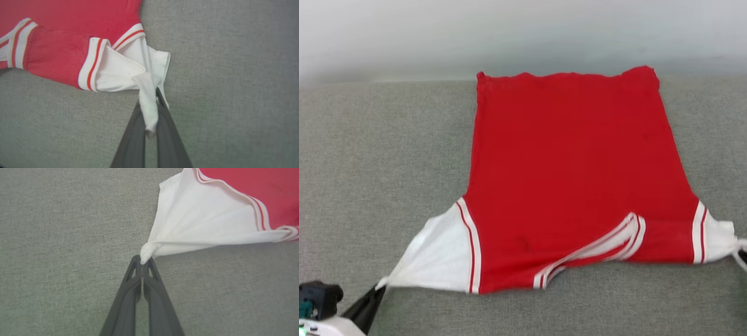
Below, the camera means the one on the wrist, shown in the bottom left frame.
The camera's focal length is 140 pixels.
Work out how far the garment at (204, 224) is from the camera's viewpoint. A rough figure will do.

6in

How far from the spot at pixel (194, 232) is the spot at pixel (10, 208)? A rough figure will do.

8in

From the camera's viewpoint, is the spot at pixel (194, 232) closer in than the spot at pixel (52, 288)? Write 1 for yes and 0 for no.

0

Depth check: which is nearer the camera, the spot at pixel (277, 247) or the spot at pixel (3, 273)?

the spot at pixel (3, 273)

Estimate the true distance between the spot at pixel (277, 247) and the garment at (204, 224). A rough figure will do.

4in

